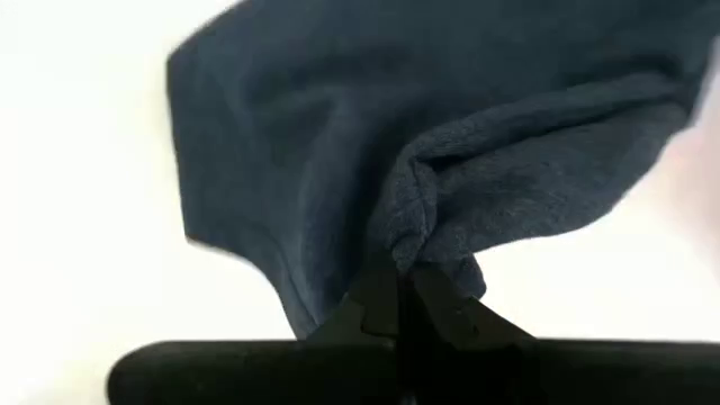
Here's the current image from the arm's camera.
What is the Euclidean distance between the surface at column 572, row 377 and the surface at column 675, row 269? I need it in inches.
12.3
The surface at column 250, row 293 — depth? I need it in inches.
8.2
Which is closer to the camera if you compare the surface at column 675, row 269 and the surface at column 572, row 377?
surface at column 572, row 377
What's the camera depth reading for the surface at column 192, row 291? I need it in inches.
8.0
Need depth of the surface at column 438, row 280 from the camera. I need it in inches.
3.2
Looking at this photo, would you say the surface at column 381, row 312 is nearer to the camera than the surface at column 9, row 343? (yes/no)
yes
